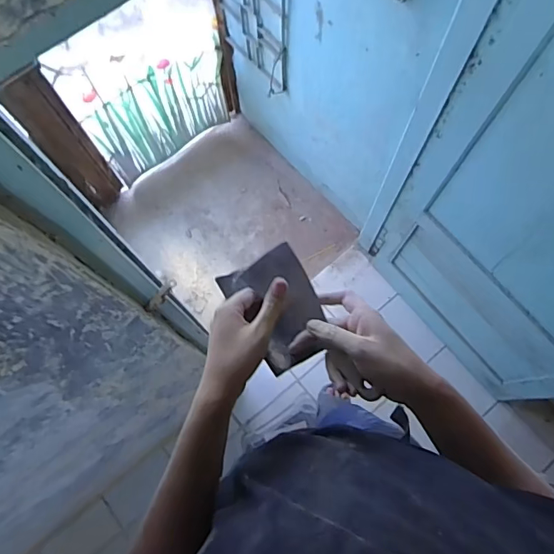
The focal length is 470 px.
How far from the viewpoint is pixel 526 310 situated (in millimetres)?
1346

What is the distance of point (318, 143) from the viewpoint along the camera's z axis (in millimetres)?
2111

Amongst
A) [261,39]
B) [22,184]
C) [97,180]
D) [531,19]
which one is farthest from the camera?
[97,180]

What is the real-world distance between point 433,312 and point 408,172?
27.86 inches

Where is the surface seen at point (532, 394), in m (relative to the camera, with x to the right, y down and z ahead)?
(0.937, 0.432, 1.708)

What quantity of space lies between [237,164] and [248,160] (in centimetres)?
6.4

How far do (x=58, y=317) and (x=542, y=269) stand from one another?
3.755ft

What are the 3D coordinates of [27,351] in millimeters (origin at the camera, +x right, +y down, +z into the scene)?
(-300, 90, 560)

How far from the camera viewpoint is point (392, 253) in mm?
1848

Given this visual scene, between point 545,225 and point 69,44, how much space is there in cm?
161.9

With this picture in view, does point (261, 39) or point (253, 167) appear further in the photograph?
point (253, 167)

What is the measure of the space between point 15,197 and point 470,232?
1.25 m

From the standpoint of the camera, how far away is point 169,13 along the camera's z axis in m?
1.76

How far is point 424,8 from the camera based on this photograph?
113.9cm

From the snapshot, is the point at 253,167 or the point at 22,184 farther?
the point at 253,167

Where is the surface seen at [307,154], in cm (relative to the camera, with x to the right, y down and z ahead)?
(15.3, -60.6, 229.6)

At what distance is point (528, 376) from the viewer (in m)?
1.62

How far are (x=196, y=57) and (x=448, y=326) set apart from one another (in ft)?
5.19

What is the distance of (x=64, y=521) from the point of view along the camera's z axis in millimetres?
1758

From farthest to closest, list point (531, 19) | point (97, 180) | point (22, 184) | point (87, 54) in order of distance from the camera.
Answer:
point (97, 180) → point (87, 54) → point (531, 19) → point (22, 184)

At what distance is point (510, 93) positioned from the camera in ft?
3.03

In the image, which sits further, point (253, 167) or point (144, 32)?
point (253, 167)

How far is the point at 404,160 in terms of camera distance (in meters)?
1.40
